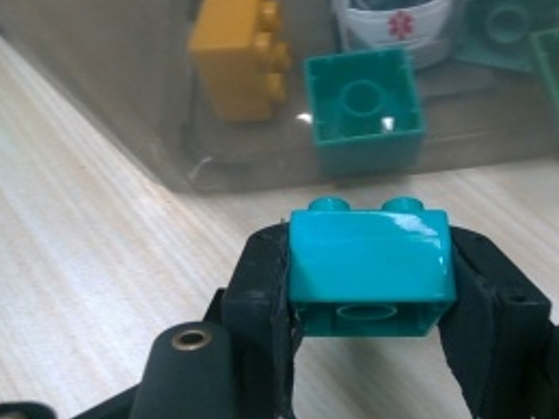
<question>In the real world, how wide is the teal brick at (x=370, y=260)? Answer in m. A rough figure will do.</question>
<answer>0.03</answer>
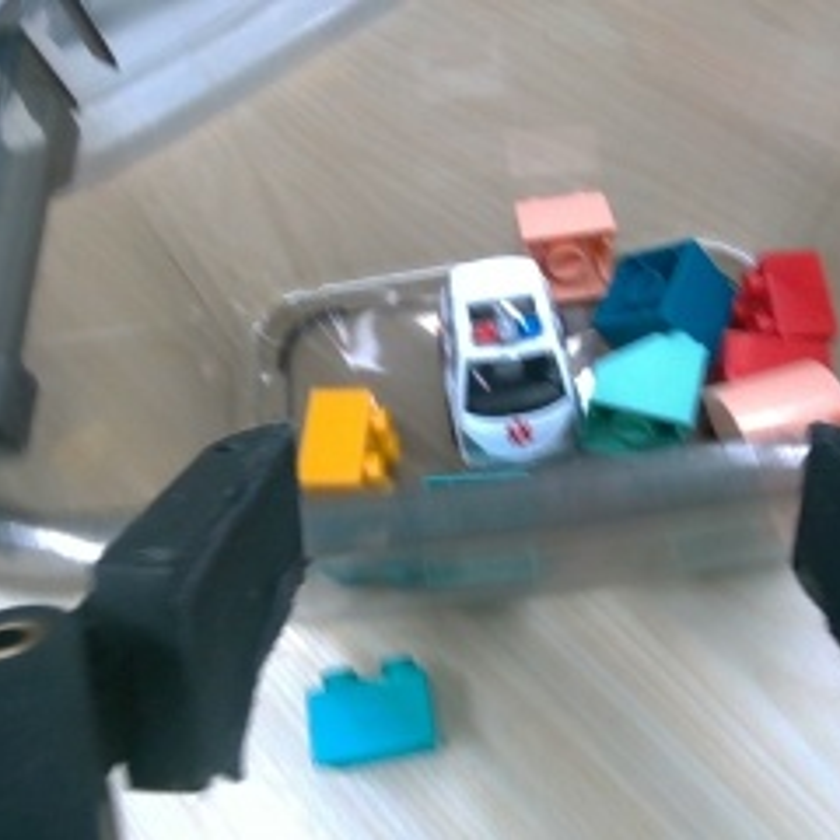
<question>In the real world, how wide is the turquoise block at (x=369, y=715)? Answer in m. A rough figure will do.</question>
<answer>0.02</answer>
